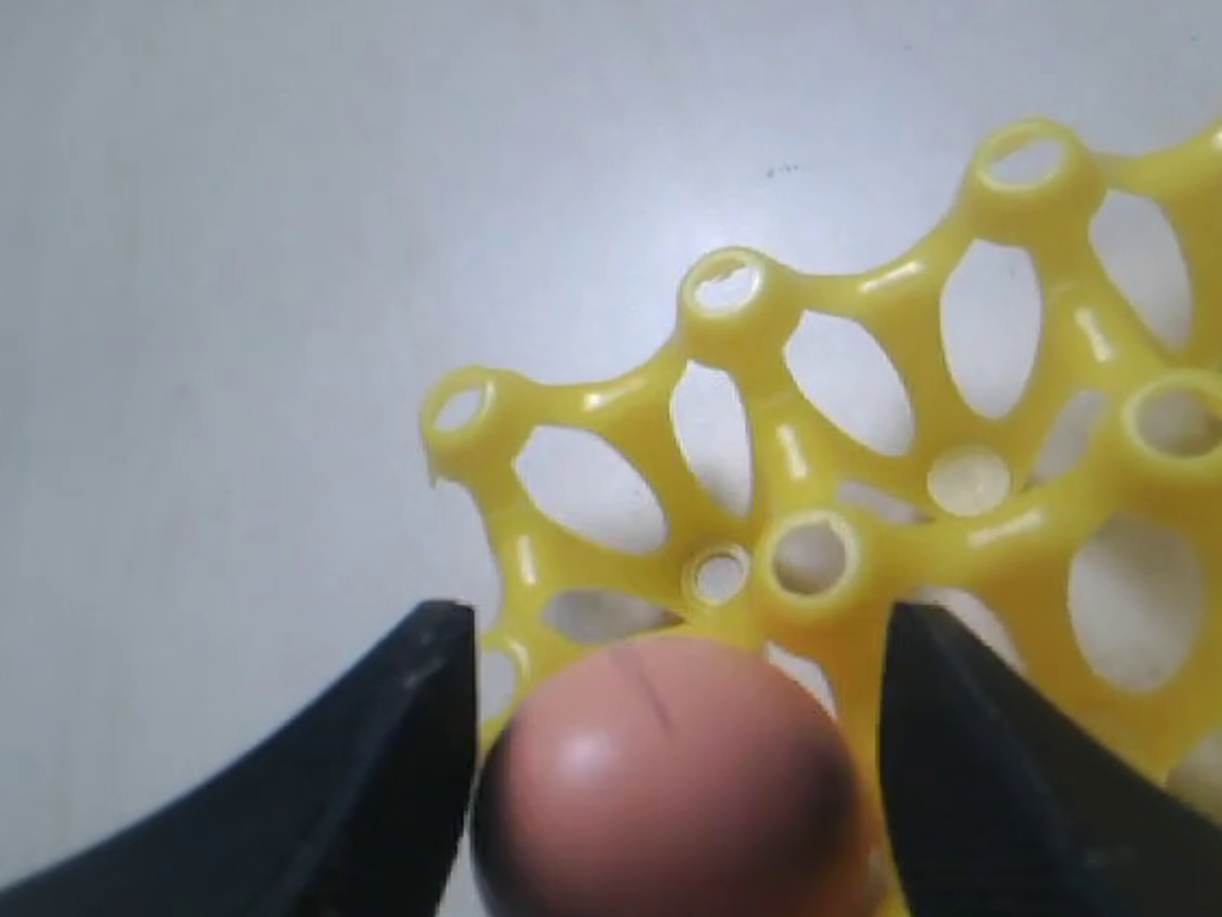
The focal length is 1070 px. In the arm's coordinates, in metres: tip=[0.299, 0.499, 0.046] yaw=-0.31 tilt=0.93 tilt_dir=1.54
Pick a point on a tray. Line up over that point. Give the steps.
Tray: at (1084, 506)
Where the gripper would land: (685, 676)
Gap right in the image ≈ 0.046 m
Gap up in the image ≈ 0.025 m
Image right, in the arm's axes = (cos(yaw), sin(yaw)) = (cos(-0.31), sin(-0.31)) = (0.952, -0.305)
Image up, in the arm's axes = (-sin(yaw), cos(yaw)) = (0.305, 0.952)
Move = gap right * image right + gap up * image up = 0.046 * (0.952, -0.305) + 0.025 * (0.305, 0.952) = (0.051, 0.010) m
New position = tip + move = (0.299, 0.499) + (0.051, 0.010) = (0.350, 0.509) m
Distance to move = sqrt(0.051^2 + 0.010^2) = 0.052 m
Already lined up (within 0.02 m)? 0.052 >= 0.02, so no
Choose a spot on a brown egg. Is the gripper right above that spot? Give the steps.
Brown egg: at (661, 796)
Where the gripper would land: (685, 676)
Gap right in the image ≈ 0.003 m
Gap up in the image ≈ -0.016 m
Image right, in the arm's axes = (cos(yaw), sin(yaw)) = (cos(-0.31), sin(-0.31)) = (0.952, -0.305)
Image up, in the arm's axes = (-sin(yaw), cos(yaw)) = (0.305, 0.952)
Move = gap right * image right + gap up * image up = 0.003 * (0.952, -0.305) + (-0.016) * (0.305, 0.952) = (-0.002, -0.016) m
New position = tip + move = (0.299, 0.499) + (-0.002, -0.016) = (0.297, 0.483) m
Distance to move = sqrt((-0.002)^2 + (-0.016)^2) = 0.016 m
Lined up (within 0.02 m)? 0.016 < 0.02, so yes
